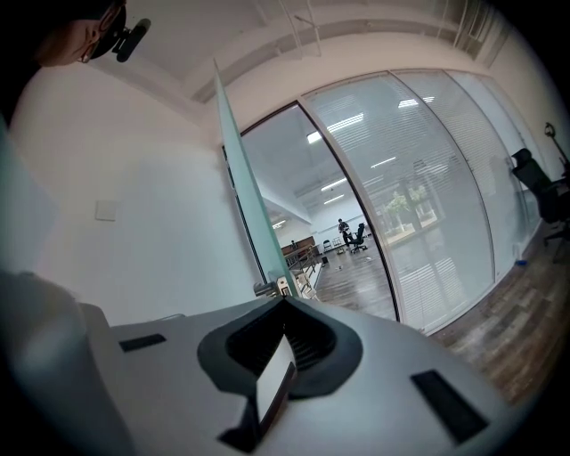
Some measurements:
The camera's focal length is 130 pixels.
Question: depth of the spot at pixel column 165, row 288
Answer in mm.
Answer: Its depth is about 448 millimetres.

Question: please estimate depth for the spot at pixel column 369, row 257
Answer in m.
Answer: Looks like 3.235 metres.

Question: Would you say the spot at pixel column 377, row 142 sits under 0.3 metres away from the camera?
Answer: Nope.

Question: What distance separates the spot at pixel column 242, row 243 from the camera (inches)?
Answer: Looks like 42.9 inches.

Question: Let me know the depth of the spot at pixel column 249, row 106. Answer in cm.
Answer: Its depth is about 108.0 centimetres.

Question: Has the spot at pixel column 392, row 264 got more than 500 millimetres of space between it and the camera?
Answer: Yep.

